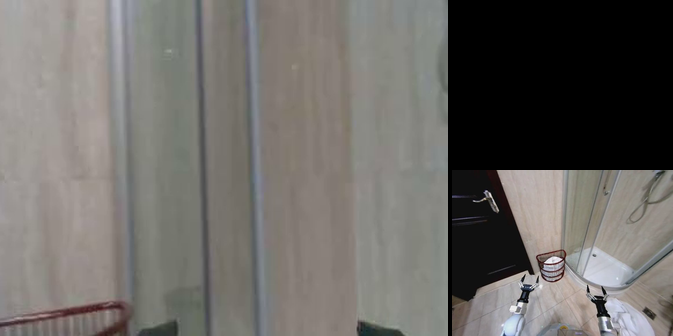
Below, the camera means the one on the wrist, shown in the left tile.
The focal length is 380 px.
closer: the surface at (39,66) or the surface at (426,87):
the surface at (39,66)
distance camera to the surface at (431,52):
1085 mm
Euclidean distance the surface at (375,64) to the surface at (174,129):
839 mm
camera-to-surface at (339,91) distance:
1283 mm
